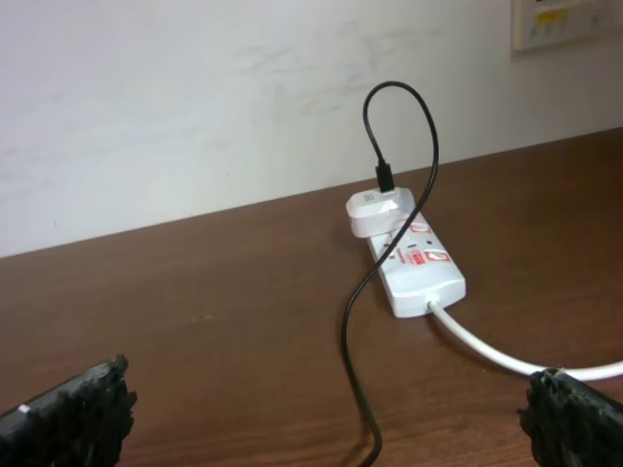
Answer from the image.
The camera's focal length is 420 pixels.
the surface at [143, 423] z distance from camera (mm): 316
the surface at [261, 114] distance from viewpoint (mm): 571
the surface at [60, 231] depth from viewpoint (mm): 632
